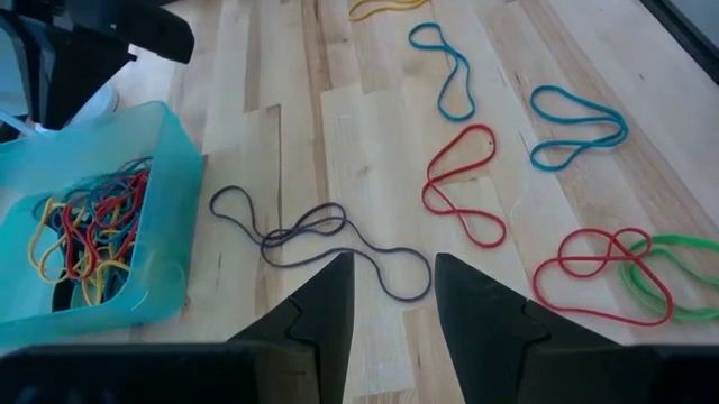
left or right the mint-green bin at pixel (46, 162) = left
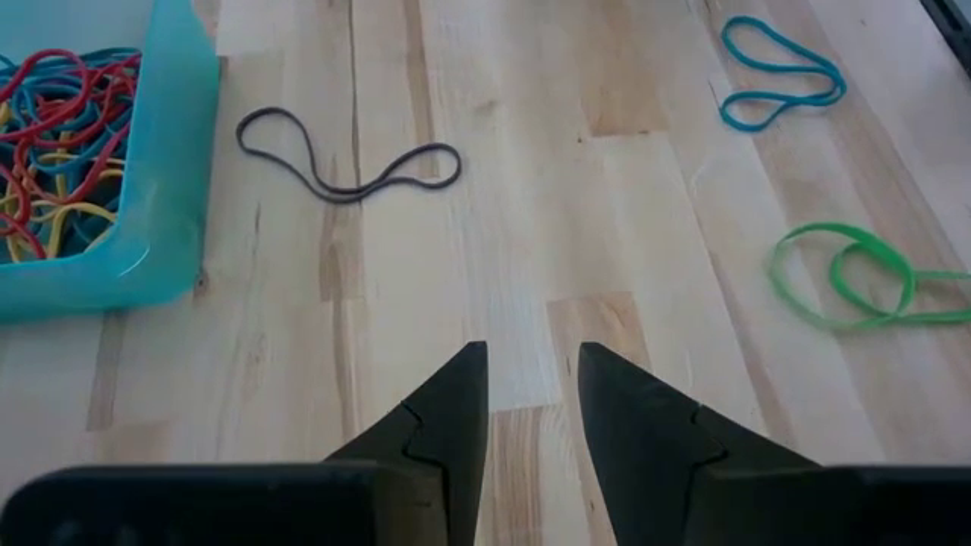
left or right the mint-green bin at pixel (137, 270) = left
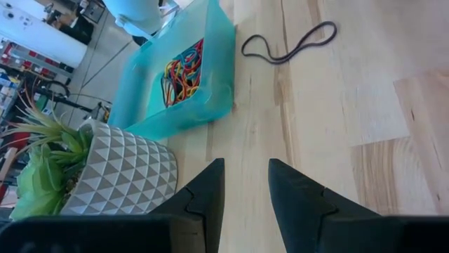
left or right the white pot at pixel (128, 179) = left
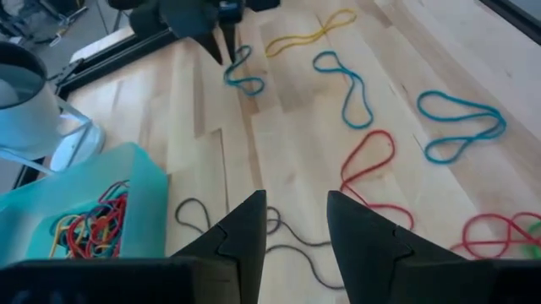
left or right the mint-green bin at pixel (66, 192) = left
